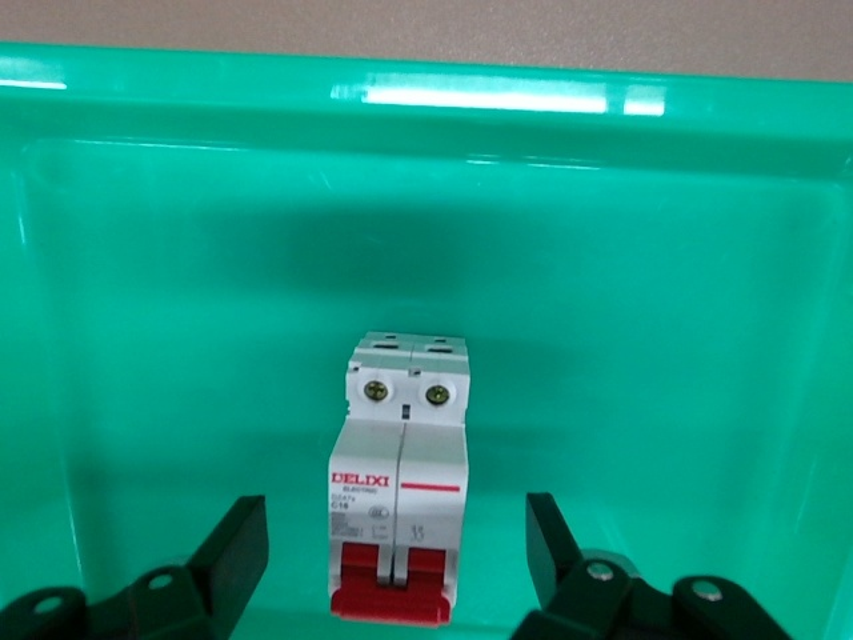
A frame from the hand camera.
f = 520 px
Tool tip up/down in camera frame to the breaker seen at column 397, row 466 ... Up.
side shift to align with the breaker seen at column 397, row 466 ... Right by 0.002 m.
